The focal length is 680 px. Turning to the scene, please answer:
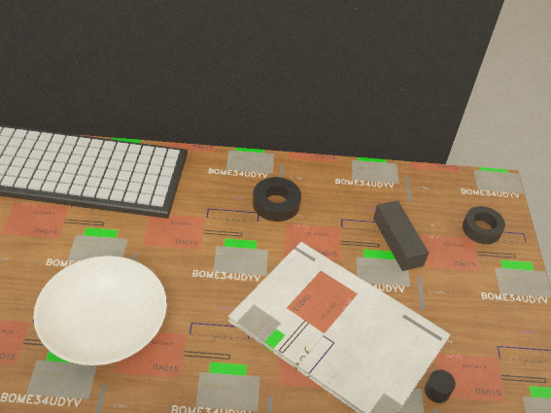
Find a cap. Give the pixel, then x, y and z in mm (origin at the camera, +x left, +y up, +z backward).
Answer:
(439, 386), at (-184, -201, -761)

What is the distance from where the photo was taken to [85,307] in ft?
2.69

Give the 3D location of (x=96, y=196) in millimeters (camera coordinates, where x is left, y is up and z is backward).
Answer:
(244, 13, -926)

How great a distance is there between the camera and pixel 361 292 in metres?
0.86

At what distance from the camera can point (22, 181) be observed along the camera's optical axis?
93.5 centimetres

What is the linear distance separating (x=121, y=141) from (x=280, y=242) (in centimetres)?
29.0

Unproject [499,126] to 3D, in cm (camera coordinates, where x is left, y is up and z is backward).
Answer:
(-76.0, 27.0, -230.9)

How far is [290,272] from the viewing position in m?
0.87

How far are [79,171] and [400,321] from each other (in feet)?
1.59

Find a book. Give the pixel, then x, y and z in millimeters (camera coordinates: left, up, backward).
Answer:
(341, 333), at (-79, -153, -814)

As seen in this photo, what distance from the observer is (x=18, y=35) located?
130.2 cm

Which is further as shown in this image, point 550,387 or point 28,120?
point 28,120

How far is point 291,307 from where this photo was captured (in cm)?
83.4

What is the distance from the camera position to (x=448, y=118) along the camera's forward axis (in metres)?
1.41

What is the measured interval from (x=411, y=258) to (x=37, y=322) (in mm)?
464

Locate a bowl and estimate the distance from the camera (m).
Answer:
(100, 310), 0.820 m

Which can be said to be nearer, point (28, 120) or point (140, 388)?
point (140, 388)

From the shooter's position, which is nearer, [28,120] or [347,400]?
[347,400]

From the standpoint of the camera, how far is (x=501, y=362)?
0.81m

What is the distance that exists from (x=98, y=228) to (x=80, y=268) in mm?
94
